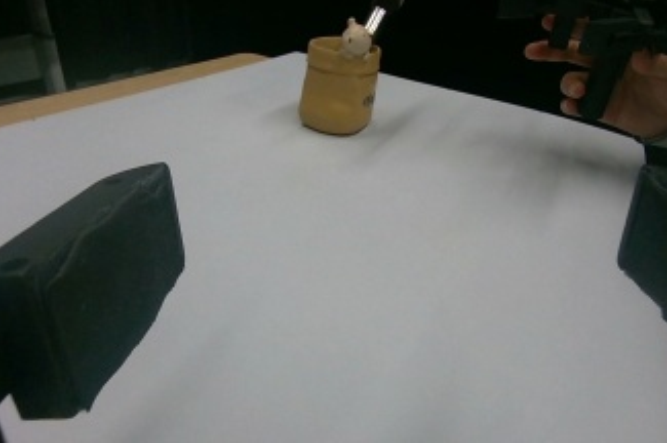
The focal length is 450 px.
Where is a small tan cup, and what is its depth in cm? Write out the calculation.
Pixel: (337, 97)
Edges: (332, 134), (343, 57)
Size in pixels = √((343 - 332)² + (134 - 57)²) = 78 px
True size ≈ 7.3 cm
Distance from the camera = focal length · true size / size in pixels = 450 · 7.3 / 78 = 42.1 cm
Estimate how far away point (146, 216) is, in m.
0.07
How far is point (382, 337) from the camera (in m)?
0.22
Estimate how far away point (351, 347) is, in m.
0.22
